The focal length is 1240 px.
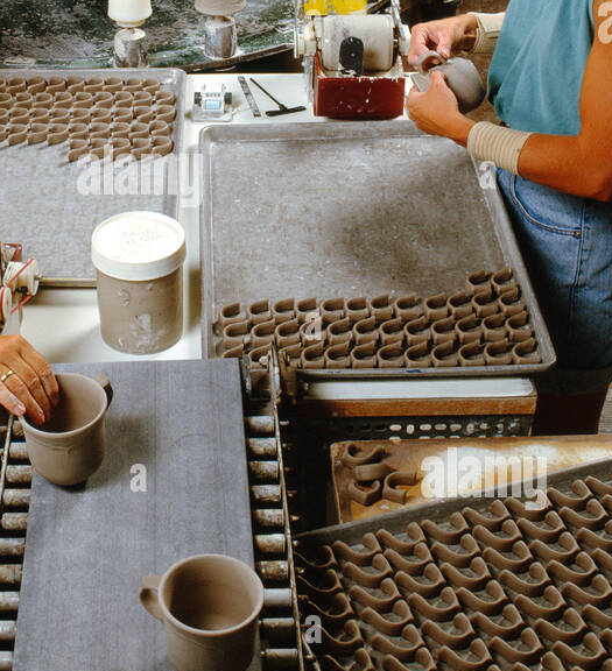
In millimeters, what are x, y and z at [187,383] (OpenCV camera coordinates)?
(-183, 74, 1913)

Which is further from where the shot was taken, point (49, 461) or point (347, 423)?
point (347, 423)

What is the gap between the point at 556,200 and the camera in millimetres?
2440

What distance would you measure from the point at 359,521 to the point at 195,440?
287 millimetres

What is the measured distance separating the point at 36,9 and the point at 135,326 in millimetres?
1456

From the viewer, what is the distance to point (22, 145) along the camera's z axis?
2703 millimetres

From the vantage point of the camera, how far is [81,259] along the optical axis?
7.87 feet

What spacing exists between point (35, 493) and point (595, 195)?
3.70 feet

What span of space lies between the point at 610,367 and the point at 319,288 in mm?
627

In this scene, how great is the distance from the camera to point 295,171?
2.65 metres

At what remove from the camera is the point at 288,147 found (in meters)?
2.72

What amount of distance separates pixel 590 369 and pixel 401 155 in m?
0.60

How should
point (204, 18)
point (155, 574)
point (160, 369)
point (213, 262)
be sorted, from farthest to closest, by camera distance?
1. point (204, 18)
2. point (213, 262)
3. point (160, 369)
4. point (155, 574)

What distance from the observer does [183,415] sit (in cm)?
186

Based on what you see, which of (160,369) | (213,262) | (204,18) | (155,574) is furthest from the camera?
(204,18)

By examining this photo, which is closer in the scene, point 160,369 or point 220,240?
point 160,369

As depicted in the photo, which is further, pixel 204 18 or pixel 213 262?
pixel 204 18

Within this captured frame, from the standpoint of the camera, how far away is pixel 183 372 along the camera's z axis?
1935mm

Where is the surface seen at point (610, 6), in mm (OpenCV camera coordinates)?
(499, -546, 2101)

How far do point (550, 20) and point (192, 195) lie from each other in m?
0.81

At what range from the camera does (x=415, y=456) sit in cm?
213

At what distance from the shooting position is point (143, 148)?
2.70 m

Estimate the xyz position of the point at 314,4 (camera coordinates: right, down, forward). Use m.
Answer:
(0.02, -0.77, 2.87)
